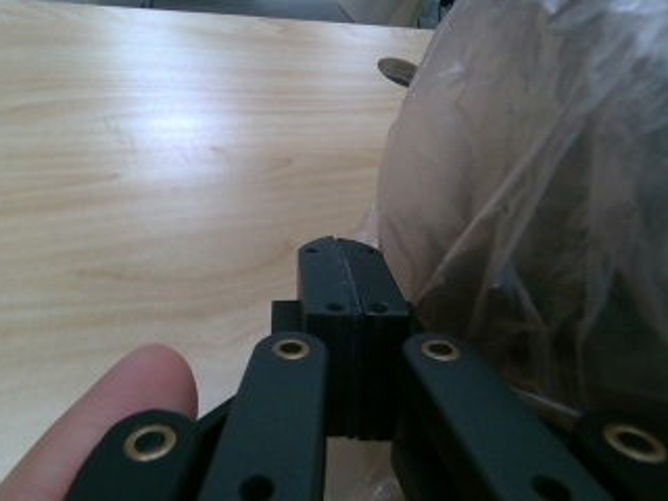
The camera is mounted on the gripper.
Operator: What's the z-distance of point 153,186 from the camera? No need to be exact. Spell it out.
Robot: twenty-two centimetres
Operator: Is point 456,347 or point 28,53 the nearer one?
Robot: point 456,347
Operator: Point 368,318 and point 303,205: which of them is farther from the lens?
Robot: point 303,205
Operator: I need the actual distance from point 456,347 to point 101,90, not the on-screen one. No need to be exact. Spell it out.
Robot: twenty-seven centimetres
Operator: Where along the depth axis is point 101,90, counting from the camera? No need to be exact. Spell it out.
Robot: twenty-six centimetres
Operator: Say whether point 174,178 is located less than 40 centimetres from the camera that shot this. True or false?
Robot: true
